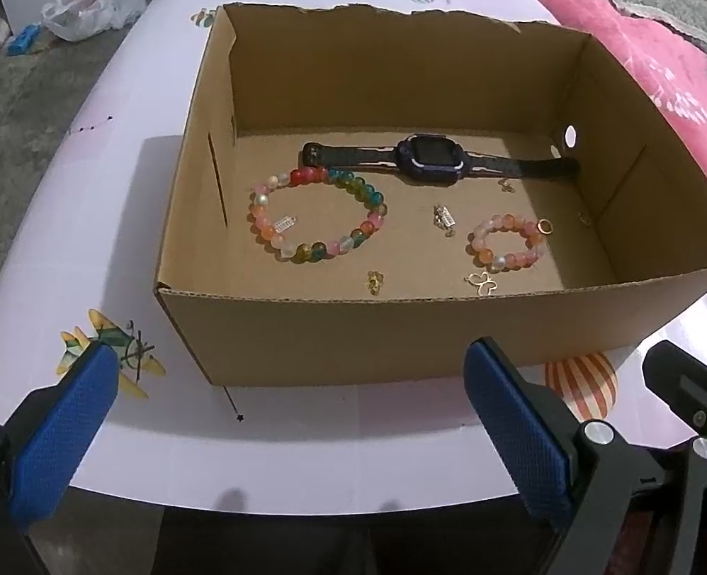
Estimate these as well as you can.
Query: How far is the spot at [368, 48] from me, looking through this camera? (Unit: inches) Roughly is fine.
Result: 11 in.
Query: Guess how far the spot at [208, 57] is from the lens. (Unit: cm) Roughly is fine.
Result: Roughly 20 cm from the viewpoint.
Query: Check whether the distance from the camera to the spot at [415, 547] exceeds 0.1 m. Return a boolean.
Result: True
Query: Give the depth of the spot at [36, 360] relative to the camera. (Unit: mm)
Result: About 217 mm.
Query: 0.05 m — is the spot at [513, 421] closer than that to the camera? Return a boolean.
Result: False
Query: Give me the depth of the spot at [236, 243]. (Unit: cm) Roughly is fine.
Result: I'd say 27 cm.
